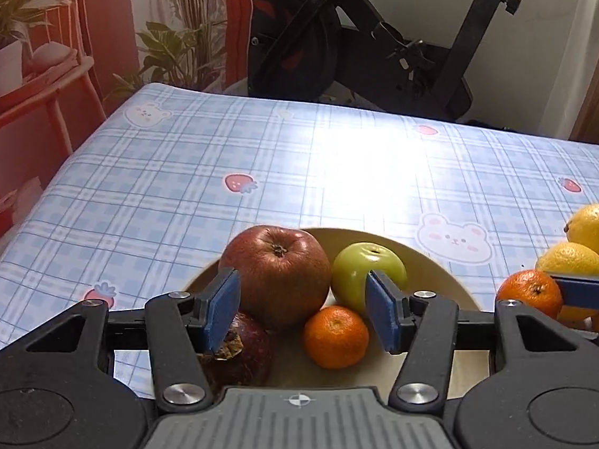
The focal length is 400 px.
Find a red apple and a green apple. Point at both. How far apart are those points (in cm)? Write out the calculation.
Red apple: at (283, 267), depth ≈ 20.6 cm
Green apple: at (351, 267), depth ≈ 22.4 cm
Difference in the image plane ≈ 3.8 cm
Depth difference = 22.4 - 20.6 = 1.8 cm
Total distance = √(difference in the image plane² + depth difference²) = √(3.8² + 1.8²) = 4.2 cm
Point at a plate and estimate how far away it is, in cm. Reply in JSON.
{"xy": [377, 370], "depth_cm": 21.3}
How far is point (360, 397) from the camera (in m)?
0.062
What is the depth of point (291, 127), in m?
0.422
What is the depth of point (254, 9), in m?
1.135
